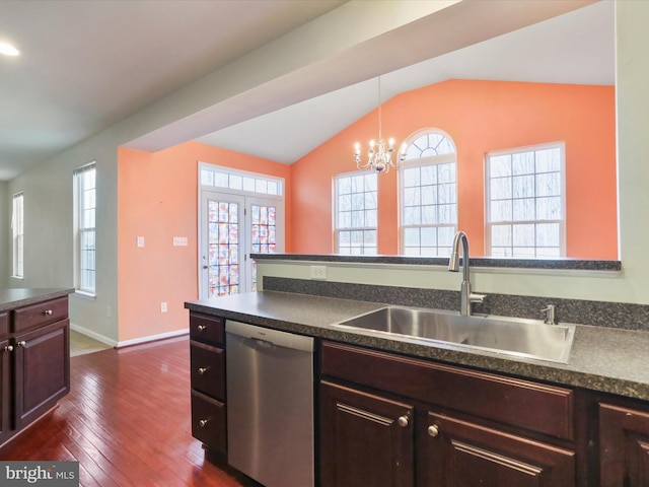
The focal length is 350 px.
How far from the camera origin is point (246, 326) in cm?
166

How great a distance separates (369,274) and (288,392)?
74 cm

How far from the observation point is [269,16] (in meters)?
2.12

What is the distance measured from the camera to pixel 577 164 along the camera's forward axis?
154 inches

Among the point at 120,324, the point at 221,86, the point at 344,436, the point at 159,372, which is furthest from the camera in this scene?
the point at 120,324

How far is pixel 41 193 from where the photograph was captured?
19.9 feet

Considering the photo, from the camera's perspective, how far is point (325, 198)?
607 cm

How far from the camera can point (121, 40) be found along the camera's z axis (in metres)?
2.36

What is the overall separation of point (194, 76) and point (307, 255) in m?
1.88

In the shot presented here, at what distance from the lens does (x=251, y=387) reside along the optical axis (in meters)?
1.66

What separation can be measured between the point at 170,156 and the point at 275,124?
1522 mm

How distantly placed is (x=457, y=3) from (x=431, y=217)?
11.8ft

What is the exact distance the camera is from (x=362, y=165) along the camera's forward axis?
556 cm

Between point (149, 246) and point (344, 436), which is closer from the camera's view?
point (344, 436)

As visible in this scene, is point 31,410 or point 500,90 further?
point 500,90

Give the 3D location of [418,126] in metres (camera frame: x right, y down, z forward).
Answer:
(1.34, -1.67, 4.99)

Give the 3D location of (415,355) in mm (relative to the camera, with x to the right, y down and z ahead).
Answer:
(306, 378, 1180)

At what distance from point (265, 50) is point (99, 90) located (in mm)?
1764

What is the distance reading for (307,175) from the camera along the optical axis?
20.6 feet

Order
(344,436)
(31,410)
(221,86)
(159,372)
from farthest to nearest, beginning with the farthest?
(159,372) > (221,86) > (31,410) > (344,436)

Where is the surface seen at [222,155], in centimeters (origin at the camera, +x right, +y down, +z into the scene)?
(-153, -132, 527)

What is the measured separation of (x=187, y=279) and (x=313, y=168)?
112 inches

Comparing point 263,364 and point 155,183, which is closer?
point 263,364
